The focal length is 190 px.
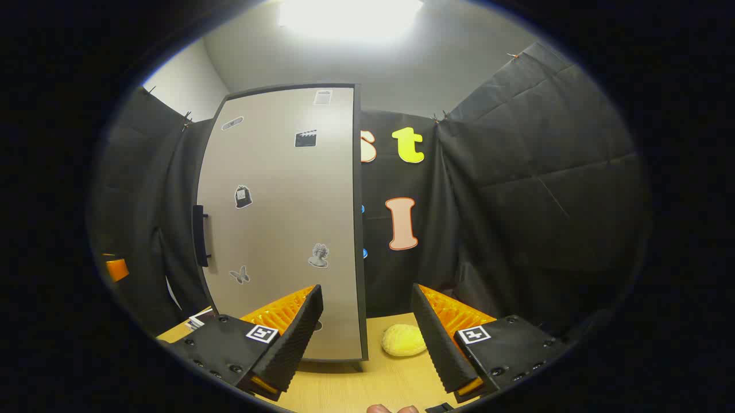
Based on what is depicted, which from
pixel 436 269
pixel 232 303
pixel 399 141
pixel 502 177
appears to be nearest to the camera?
pixel 232 303

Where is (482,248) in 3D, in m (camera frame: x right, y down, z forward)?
(0.449, 0.168, 0.612)

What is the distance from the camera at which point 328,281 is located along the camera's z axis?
0.342m

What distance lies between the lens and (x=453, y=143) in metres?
0.747

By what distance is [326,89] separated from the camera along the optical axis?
353 mm

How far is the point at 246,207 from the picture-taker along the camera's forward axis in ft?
1.011

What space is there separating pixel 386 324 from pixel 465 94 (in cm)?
167.3

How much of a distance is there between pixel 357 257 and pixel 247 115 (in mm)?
453

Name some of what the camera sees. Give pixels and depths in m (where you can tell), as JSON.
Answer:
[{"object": "desk", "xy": [344, 390]}, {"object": "cabinet door", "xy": [281, 229], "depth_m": 0.325}, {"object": "handle", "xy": [199, 235]}]

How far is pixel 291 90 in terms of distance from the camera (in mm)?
332

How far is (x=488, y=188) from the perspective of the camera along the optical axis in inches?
22.07

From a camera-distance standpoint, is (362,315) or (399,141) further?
(399,141)

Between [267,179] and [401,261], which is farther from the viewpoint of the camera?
[401,261]

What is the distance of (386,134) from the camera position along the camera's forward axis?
110.9cm

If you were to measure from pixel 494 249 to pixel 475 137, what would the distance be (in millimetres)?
505

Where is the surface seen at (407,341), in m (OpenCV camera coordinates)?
(0.151, 0.583, 0.531)

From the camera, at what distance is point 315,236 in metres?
0.339

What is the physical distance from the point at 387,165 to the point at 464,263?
77.0cm
